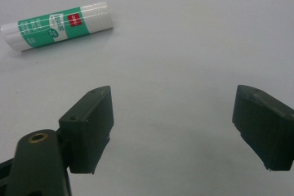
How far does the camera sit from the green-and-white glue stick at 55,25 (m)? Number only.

0.162

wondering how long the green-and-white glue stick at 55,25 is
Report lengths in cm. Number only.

9.6

